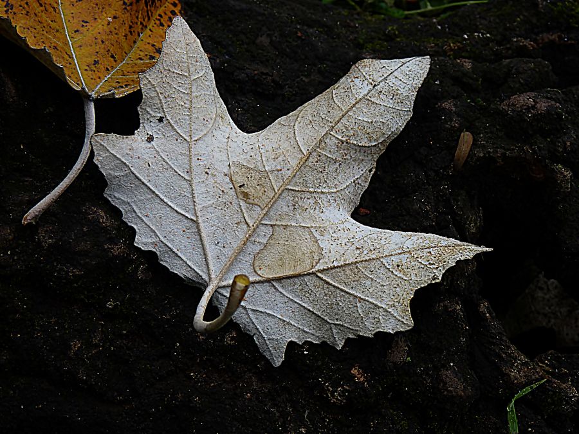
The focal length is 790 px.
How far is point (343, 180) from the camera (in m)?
0.192
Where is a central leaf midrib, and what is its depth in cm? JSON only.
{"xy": [288, 180], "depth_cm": 18.9}
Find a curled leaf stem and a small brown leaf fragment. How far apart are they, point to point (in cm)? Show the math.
Curled leaf stem: pixel (73, 170), depth ~ 19.0 cm
Small brown leaf fragment: pixel (462, 150), depth ~ 20.8 cm
Gap across the image ~ 9.8 cm
Depth gap = 20.8 - 19.0 = 1.8 cm
Total distance = sqrt(gap across the image**2 + depth gap**2) = sqrt(9.8**2 + 1.8**2) = 10.0 cm
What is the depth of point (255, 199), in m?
0.187
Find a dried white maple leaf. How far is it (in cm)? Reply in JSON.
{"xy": [276, 200], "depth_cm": 18.8}
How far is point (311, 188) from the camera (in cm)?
19.0
